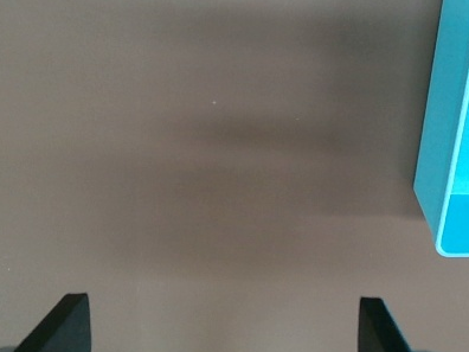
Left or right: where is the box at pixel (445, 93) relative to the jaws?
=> Right
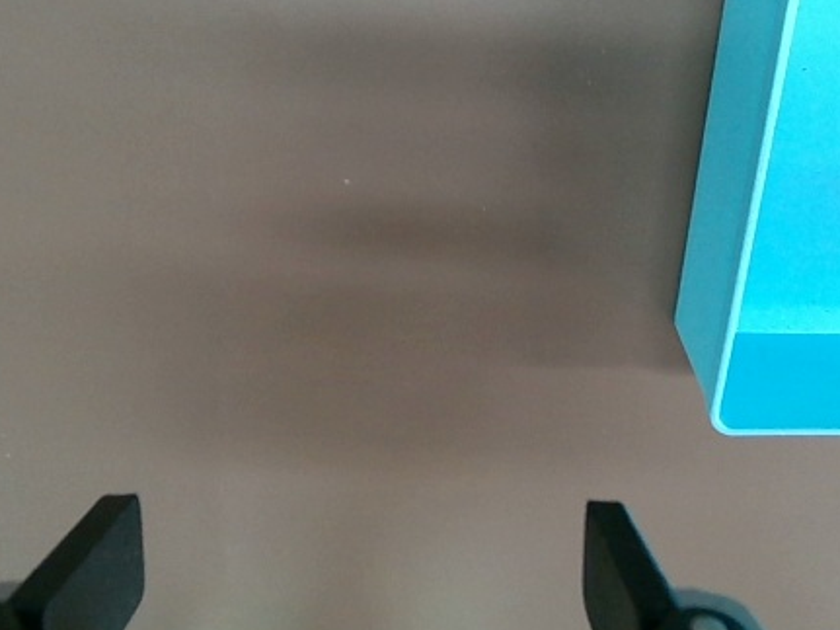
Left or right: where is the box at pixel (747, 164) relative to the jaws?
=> Right
